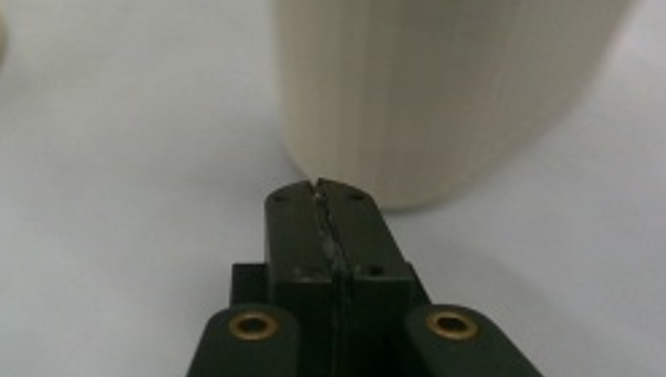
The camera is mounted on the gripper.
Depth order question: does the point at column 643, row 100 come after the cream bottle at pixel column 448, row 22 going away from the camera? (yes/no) yes
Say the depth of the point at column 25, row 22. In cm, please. 18.5 centimeters
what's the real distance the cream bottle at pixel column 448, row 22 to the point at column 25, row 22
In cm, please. 15.1 centimeters
